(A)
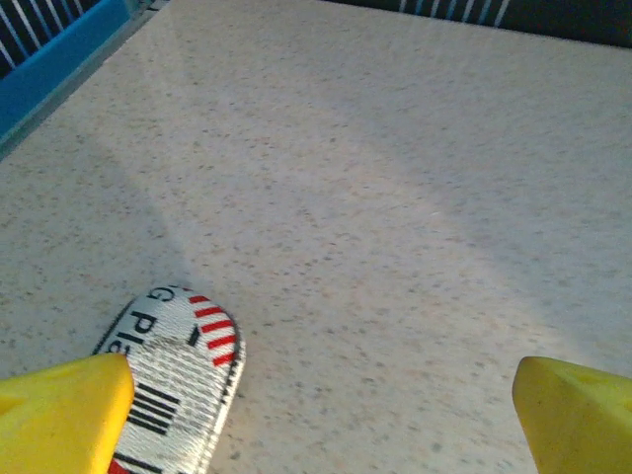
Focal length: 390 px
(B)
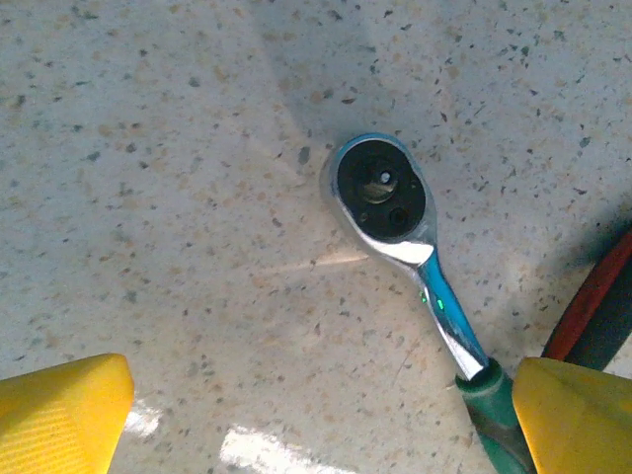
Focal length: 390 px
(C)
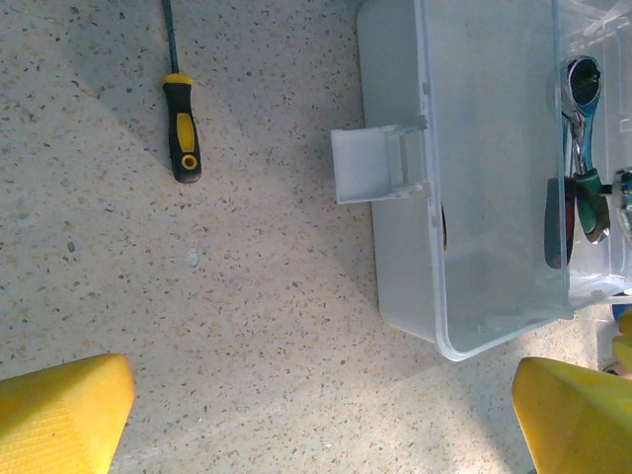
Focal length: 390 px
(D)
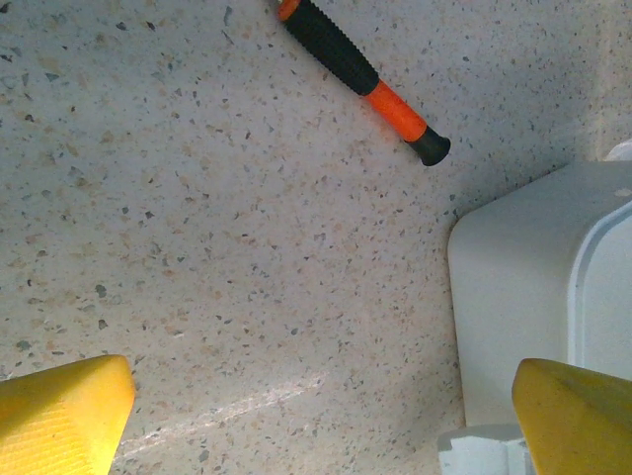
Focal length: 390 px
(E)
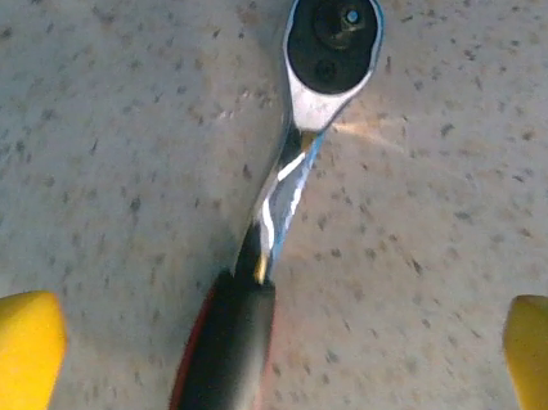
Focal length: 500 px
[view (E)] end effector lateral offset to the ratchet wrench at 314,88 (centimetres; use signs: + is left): -0.8
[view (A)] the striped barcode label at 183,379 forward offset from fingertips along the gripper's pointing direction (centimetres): 4.6
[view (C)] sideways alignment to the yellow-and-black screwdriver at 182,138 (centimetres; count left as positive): 7.9
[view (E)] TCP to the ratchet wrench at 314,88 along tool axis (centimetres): 5.1
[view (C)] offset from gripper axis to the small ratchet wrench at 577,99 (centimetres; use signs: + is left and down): -17.1, -3.9
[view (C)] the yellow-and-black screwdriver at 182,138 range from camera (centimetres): 21.6
